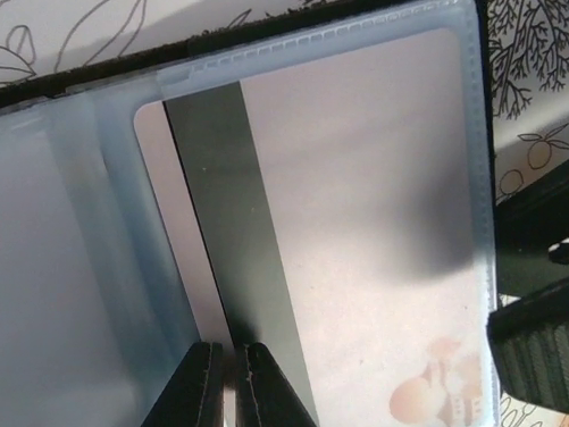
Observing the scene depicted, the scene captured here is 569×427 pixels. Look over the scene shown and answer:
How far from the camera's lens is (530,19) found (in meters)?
0.11

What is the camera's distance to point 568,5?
10.9 centimetres

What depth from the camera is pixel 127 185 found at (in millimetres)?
81

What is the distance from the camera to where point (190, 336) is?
0.306ft

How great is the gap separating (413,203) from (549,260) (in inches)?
1.10

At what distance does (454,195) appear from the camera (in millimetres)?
103

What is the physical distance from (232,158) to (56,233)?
0.03 m

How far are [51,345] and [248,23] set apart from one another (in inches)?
2.64

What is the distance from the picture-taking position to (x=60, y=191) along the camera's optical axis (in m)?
0.08

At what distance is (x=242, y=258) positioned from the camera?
91 mm

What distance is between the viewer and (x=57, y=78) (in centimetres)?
7.6

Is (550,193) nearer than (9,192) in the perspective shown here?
No

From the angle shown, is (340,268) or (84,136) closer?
(84,136)

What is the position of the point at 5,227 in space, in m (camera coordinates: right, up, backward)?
(-0.046, -0.002, -0.076)

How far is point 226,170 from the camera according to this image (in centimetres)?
8.5

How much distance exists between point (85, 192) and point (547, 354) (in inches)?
3.01

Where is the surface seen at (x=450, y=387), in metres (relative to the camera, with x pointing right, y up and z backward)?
(0.036, -0.039, -0.116)

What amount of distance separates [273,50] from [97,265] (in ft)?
0.16

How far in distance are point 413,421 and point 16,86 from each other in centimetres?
10.7

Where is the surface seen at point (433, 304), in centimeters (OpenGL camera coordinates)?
(3.0, -1.9, -10.7)
